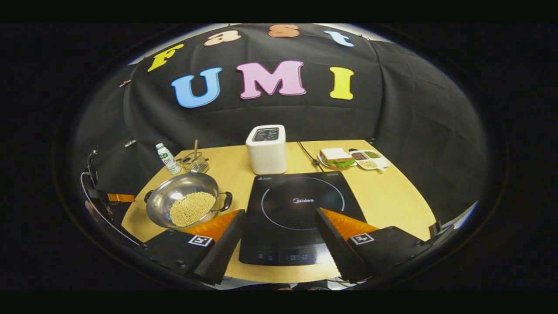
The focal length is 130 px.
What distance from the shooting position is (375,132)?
30.11 inches

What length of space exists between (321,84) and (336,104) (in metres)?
0.167

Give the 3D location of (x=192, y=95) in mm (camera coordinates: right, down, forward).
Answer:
(-535, -502, 525)

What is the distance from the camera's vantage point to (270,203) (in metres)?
0.316

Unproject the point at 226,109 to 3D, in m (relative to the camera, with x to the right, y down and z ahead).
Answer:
(-0.303, -0.382, 0.643)

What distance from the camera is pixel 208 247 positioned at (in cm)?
6.1

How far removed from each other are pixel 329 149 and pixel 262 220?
0.407m

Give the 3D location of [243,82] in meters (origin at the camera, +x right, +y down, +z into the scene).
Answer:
(-0.190, -0.517, 0.536)

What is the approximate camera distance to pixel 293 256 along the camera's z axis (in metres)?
0.188

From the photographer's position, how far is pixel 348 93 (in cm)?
57.4

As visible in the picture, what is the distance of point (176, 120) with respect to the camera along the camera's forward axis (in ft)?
2.017

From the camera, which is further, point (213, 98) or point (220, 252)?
point (213, 98)

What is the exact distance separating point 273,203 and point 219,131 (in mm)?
664

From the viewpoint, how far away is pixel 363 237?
0.065m

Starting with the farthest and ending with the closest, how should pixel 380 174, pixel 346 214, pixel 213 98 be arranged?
pixel 213 98 > pixel 380 174 > pixel 346 214

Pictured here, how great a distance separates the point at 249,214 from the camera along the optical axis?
0.288 meters

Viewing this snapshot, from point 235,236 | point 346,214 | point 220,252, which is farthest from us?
point 346,214

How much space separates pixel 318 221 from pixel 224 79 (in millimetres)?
804

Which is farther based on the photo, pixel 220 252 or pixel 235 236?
pixel 235 236

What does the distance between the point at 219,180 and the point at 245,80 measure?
59.1cm

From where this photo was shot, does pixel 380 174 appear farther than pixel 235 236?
Yes

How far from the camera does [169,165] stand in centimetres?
46.9

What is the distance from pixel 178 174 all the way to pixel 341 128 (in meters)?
1.005
